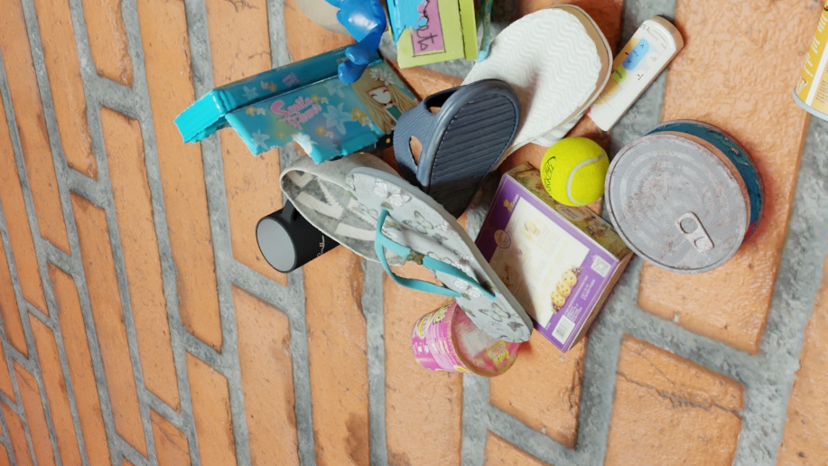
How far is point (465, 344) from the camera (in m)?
0.900
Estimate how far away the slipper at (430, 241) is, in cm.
81.9
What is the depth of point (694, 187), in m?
0.710
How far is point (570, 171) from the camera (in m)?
0.751
